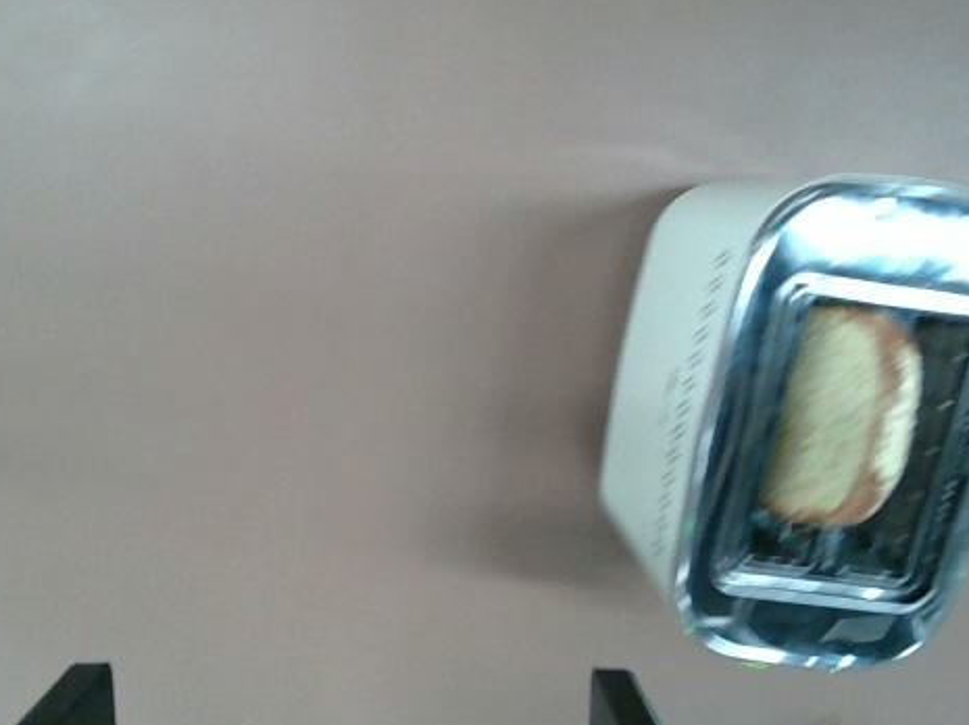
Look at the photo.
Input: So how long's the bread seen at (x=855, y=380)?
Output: About 0.110m
